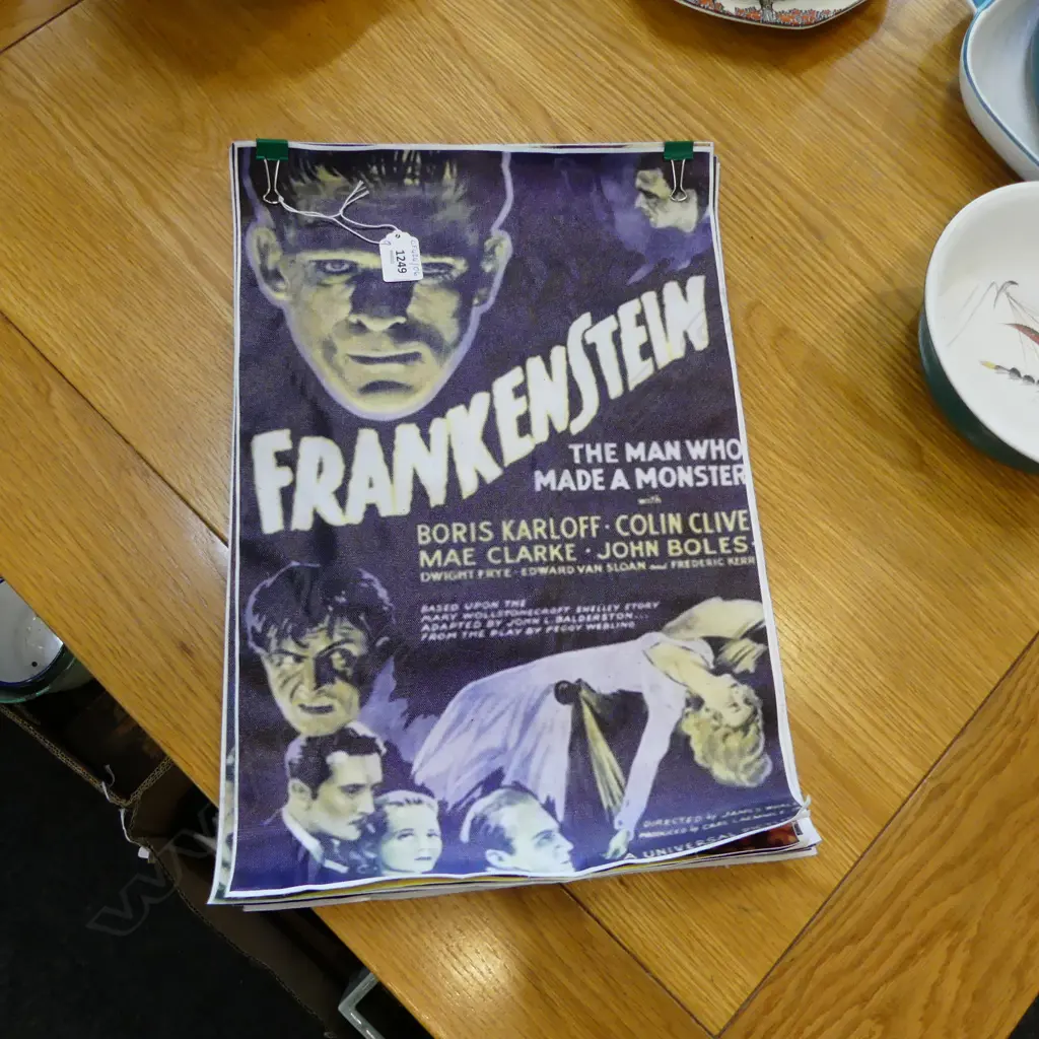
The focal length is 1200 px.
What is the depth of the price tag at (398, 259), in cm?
70.3
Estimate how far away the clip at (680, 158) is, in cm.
75.4
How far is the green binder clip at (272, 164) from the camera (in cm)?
71.2
